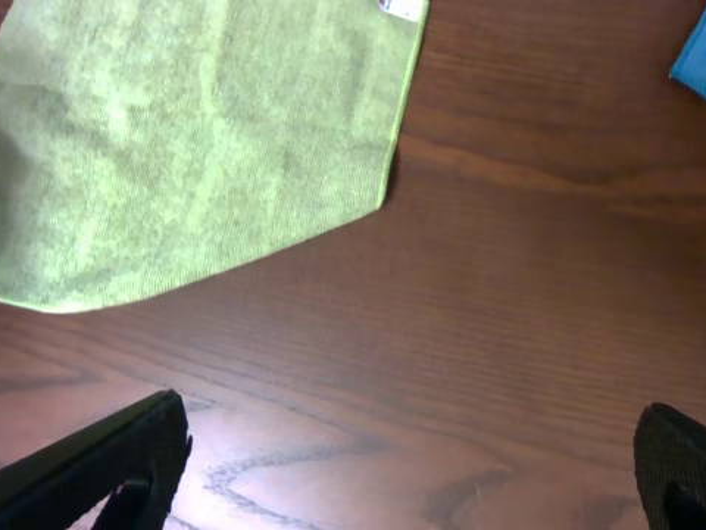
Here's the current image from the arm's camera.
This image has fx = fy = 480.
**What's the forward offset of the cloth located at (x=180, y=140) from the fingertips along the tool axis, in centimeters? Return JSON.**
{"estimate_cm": 26.2}

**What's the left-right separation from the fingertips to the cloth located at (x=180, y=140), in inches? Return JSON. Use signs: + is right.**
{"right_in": -6.3}

